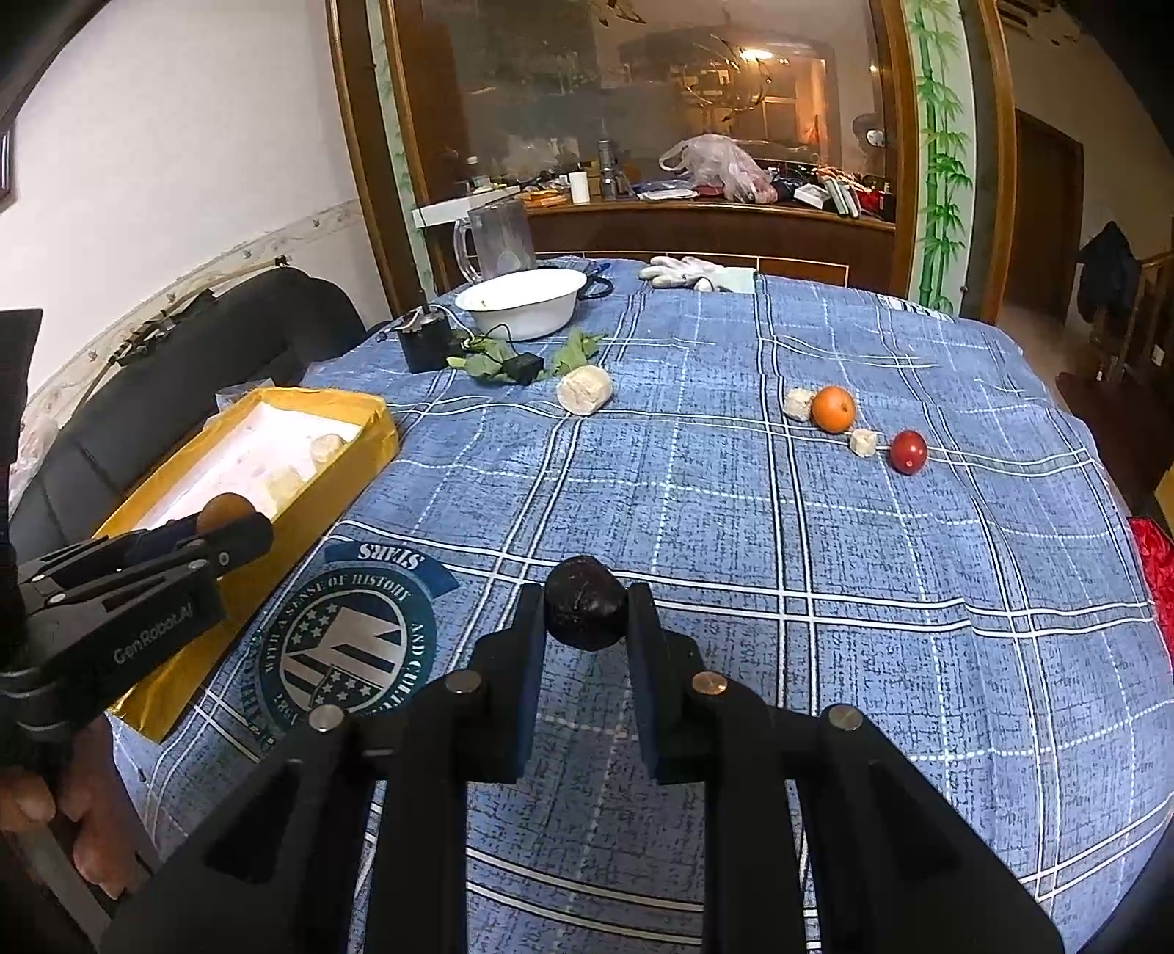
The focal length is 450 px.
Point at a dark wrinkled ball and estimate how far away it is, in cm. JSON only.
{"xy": [583, 603], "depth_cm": 11.1}
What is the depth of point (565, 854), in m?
0.131
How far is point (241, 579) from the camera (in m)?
0.216
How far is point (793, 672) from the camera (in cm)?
17.8
